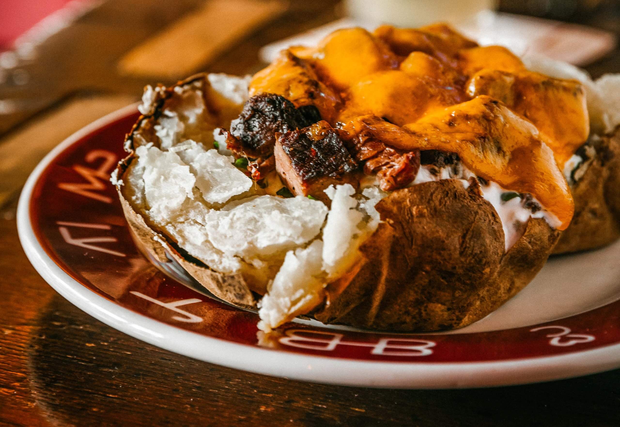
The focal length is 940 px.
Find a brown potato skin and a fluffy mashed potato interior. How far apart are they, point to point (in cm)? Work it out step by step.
Brown potato skin: at (396, 261), depth ≈ 25.6 cm
Fluffy mashed potato interior: at (244, 210), depth ≈ 26.2 cm
Offset across the image ≈ 4.4 cm
Depth offset = 26.2 - 25.6 = 0.6 cm
Straight-line distance = √(offset across the image² + depth offset²) = √(4.4² + 0.6²) = 4.4 cm
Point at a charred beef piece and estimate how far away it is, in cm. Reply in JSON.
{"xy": [266, 128], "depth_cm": 27.4}
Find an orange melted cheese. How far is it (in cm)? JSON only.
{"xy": [443, 103], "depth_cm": 28.0}
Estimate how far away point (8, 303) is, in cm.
29.3
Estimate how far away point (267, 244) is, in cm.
25.1
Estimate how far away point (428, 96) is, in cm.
28.0
